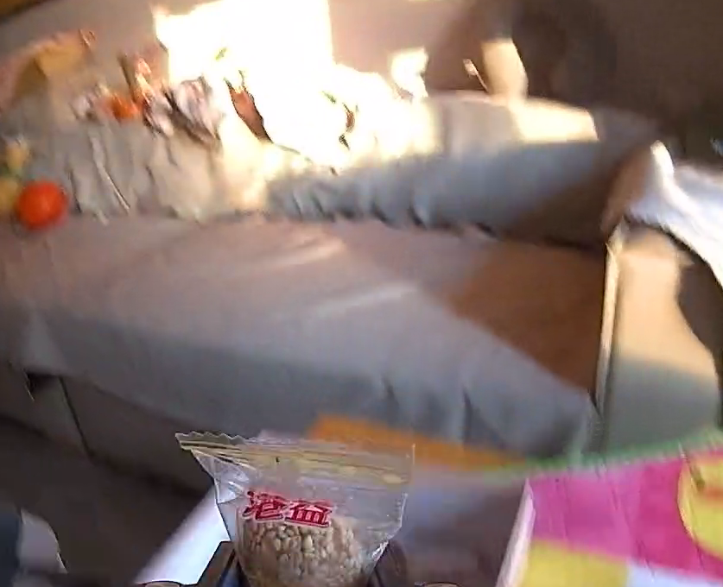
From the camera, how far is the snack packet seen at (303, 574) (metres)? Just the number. 0.11
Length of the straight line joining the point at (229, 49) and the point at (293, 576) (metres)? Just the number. 1.87
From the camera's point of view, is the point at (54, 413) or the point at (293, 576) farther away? point at (54, 413)
